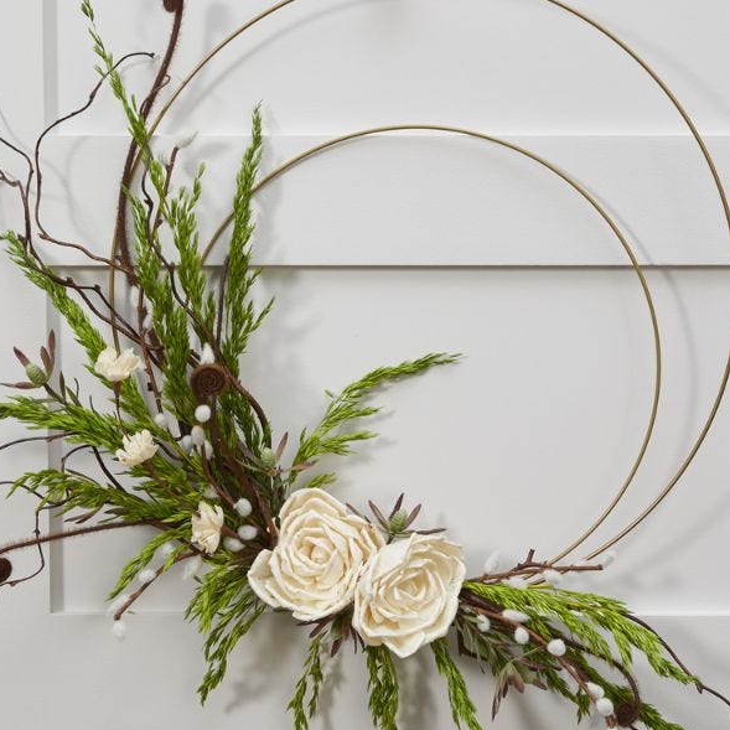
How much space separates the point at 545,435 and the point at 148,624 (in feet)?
1.09

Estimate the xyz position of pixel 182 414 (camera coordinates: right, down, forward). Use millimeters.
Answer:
(-126, 34, 638)

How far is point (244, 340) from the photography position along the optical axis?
647mm

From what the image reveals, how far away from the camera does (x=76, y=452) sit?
0.70 meters

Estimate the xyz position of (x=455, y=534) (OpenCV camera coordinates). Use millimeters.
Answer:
(69, 128, 690)

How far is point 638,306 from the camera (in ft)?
2.21

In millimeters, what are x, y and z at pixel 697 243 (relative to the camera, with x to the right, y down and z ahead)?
(248, -90, 663)

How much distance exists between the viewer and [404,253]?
67 centimetres

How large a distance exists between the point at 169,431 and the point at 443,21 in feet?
1.18

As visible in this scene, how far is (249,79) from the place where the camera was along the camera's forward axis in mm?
673

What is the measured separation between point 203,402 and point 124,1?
1.01ft

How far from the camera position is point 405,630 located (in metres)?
0.61

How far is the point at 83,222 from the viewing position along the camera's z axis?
682 mm

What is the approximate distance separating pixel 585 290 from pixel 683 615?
26 cm

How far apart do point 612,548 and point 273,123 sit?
41 centimetres

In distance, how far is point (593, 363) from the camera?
680 mm

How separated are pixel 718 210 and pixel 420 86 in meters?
0.24

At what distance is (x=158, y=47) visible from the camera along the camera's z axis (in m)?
0.67
